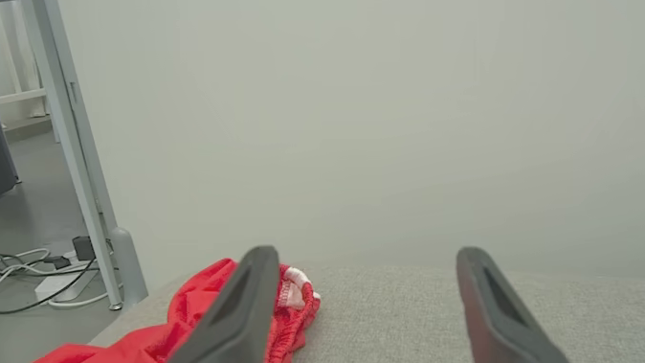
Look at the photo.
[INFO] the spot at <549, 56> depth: 58 cm
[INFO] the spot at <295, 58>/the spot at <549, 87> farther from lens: The spot at <295, 58>
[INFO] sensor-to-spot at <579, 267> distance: 64 cm
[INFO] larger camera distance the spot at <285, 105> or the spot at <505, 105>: The spot at <285, 105>
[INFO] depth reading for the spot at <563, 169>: 61 cm
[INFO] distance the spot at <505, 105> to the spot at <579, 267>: 27 cm
